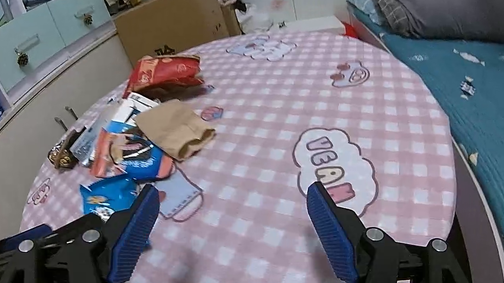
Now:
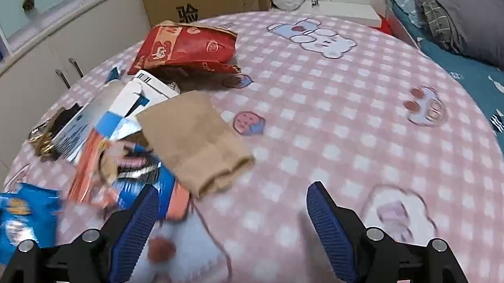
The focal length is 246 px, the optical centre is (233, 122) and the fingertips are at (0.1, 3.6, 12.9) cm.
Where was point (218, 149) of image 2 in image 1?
[189, 127]
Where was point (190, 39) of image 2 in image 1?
[165, 66]
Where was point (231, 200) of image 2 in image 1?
[201, 158]
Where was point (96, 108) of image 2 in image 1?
[102, 122]
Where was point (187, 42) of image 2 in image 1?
[163, 68]
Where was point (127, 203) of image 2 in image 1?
[131, 171]
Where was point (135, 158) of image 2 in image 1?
[134, 144]
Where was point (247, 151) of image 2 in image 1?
[209, 127]
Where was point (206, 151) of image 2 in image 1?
[181, 129]
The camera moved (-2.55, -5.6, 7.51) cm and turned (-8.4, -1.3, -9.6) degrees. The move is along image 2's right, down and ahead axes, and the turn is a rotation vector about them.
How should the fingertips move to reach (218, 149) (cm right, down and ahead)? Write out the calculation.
Same point in image 1: (189, 127)
Lens distortion: small
Without the rotation = (189, 127) rotated by (8.4, 1.3, 9.6) degrees = (197, 84)
Disparity in y = 84 - 149 = -65 px
Pixels from centre = 84 - 122 = -38 px
Depth = (focal length × move down - pixels from centre × move ahead) / disparity = (246 × (-5.6) - (-38) × 7.51) / (-65) = (-1377.6 - (-285.38)) / (-65) = -1092.22 / (-65) = 16.8 cm
Right of the camera = (x - centre x) × depth / focal length = (218 - 233) × 16.8 / 246 = -1.0 cm
Down from the camera = (y - centre y) × depth / focal length = (149 - 122) × 16.8 / 246 = 1.8 cm
From the fingertips = (right, down, depth) - fingertips = (-1.0, 1.8, 16.8) - (0.1, 3.6, 12.9) = (-1.1, -1.8, 3.9) cm
Between the fingers? no
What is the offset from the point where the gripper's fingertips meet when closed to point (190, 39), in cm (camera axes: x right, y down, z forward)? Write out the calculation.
Same point in image 1: (165, 66)
Lens distortion: small
Without the rotation = (165, 66) rotated by (8.4, 1.3, 9.6) degrees = (182, 16)
Disparity in y = 16 - 39 = -23 px
Pixels from centre = 16 - 122 = -106 px
Depth = (focal length × move down - pixels from centre × move ahead) / disparity = (246 × (-5.6) - (-106) × 7.51) / (-23) = (-1377.6 - (-796.06)) / (-23) = -581.54 / (-23) = 25.3 cm
Right of the camera ≈ -4.6 cm
Down from the camera ≈ -9.0 cm
From the fingertips = (right, down, depth) - fingertips = (-4.6, -9.0, 25.3) - (0.1, 3.6, 12.9) = (-4.7, -12.6, 12.4) cm
Between the fingers? no
